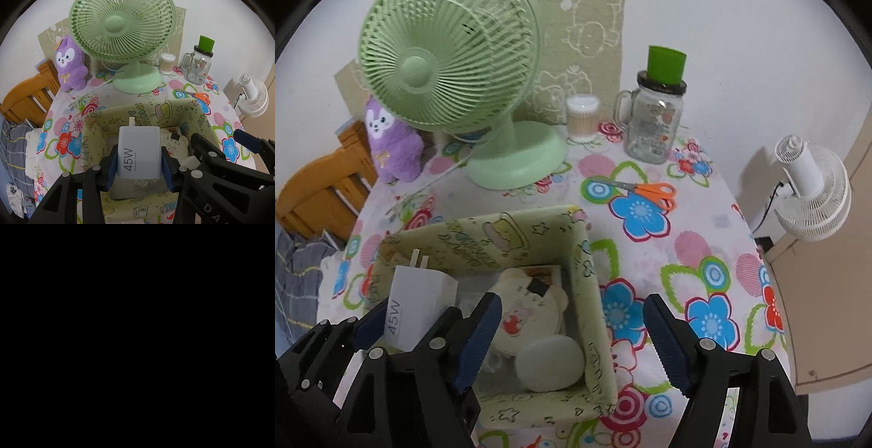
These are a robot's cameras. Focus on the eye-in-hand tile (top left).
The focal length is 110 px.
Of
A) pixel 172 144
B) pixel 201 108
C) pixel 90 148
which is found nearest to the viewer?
pixel 90 148

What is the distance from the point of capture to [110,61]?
21.9 cm

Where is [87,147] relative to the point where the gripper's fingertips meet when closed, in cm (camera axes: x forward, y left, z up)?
(0.0, 7.2, -0.3)

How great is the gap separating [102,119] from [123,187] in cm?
13.4

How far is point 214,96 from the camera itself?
1.028 feet

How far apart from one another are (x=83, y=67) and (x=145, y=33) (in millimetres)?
266

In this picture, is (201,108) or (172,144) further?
(172,144)

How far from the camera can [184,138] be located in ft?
0.64

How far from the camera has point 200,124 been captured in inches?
6.24

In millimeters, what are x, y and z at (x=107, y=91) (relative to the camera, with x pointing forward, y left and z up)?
(328, 102, 96)

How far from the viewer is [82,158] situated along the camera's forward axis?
0.382 ft

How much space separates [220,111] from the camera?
10.85 inches

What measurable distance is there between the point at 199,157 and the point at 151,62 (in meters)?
0.43

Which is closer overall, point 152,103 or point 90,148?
point 90,148

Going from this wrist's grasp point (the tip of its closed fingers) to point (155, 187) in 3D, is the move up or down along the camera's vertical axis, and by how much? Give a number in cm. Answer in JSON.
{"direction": "down", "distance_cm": 9.0}

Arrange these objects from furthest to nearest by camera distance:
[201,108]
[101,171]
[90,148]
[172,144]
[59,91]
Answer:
[59,91]
[172,144]
[201,108]
[90,148]
[101,171]

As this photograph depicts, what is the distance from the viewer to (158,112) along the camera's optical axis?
7.05 inches

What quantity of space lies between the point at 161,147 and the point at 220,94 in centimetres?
39.8

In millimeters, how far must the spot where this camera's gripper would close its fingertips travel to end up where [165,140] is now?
75

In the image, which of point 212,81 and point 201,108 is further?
point 212,81

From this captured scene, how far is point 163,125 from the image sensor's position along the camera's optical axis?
21.0cm

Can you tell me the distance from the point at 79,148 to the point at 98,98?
162mm

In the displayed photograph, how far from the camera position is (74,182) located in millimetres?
60

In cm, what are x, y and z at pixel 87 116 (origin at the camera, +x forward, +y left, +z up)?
(15.1, 8.1, 0.5)

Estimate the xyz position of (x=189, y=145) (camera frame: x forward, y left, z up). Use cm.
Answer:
(19.3, -10.2, -5.1)

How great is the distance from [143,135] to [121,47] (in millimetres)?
169

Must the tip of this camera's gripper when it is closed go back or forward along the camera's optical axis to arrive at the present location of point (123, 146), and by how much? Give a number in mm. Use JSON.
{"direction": "back", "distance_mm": 27}
